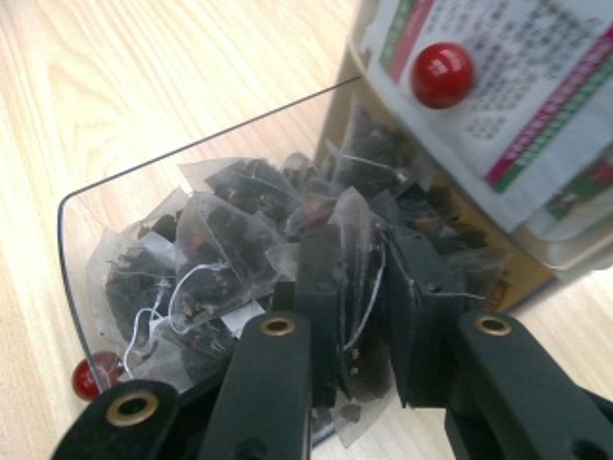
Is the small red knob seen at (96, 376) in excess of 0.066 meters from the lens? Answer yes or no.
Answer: Yes.
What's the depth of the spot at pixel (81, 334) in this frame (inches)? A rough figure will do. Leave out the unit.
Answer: 5
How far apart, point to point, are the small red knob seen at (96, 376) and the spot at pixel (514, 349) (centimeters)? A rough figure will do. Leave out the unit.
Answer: 13
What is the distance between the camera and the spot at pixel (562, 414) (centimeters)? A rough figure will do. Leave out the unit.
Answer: 5
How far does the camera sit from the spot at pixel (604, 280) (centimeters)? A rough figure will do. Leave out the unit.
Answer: 27
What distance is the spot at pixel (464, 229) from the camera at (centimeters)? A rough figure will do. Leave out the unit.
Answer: 18
